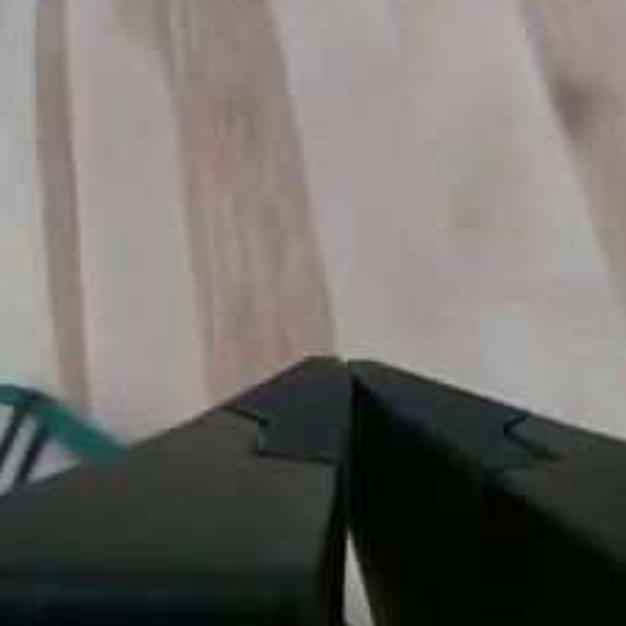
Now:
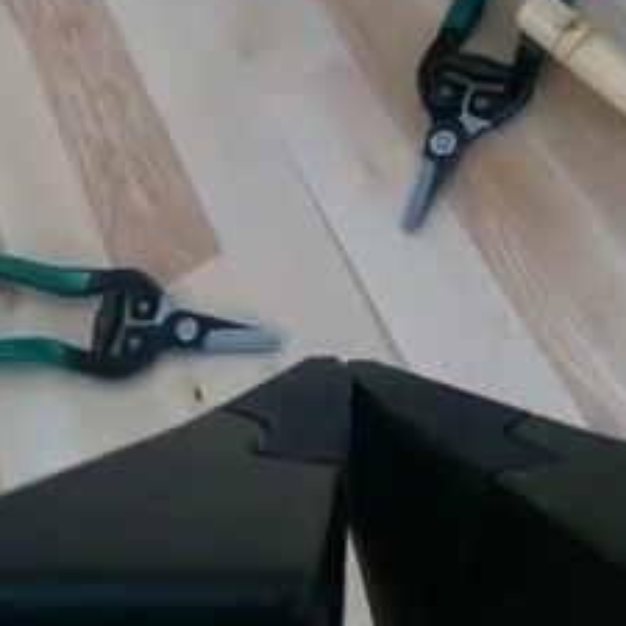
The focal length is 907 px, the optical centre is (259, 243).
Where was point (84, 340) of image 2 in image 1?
hidden
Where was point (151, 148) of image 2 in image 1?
[304, 323]
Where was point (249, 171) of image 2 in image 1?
hidden
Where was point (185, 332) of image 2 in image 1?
hidden
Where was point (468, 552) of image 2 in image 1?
on the gripper
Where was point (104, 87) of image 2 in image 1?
[261, 212]
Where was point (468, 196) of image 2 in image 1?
out of view
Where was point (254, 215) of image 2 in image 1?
hidden
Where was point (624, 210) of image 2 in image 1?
out of view
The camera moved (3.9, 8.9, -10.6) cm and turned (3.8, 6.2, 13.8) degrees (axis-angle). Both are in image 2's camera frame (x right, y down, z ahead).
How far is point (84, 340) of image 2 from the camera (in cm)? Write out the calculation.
In image 1: hidden, so can't triangulate
Depth ≈ 37.8 cm
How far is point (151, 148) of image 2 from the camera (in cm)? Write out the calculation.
In image 1: (304, 323)
Lens distortion: small
With the camera's turn undone = (304, 323) rotated by (-3.8, -6.2, -13.8) degrees = (232, 382)
Parallax in y = 382 - 148 = 234 px
Pixels from centre = 382 - 243 = 139 px
Depth = (focal length * move down - pixels from centre * move ahead) / parallax = (907 * 8.9 - 139 * (-10.6)) / 234 = (8072.3 - (-1473.4)) / 234 = 9545.7 / 234 = 40.8 cm
